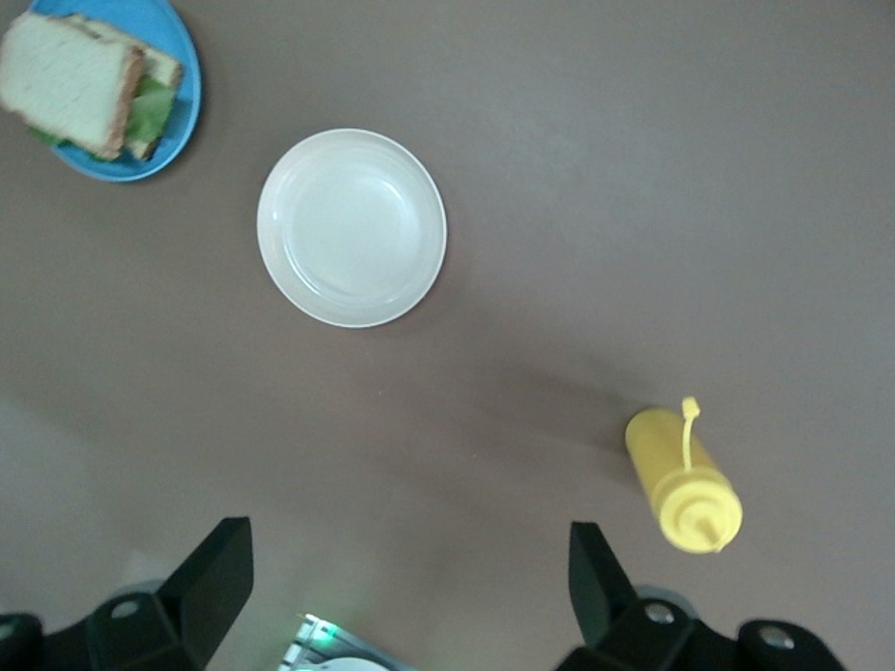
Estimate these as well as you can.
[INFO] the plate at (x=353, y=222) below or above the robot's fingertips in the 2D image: Above.
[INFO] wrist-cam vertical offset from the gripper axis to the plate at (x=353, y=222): Up by 13.2 centimetres.
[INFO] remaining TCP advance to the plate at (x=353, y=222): 42.0 centimetres.
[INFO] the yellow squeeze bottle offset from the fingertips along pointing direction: 23.4 centimetres.
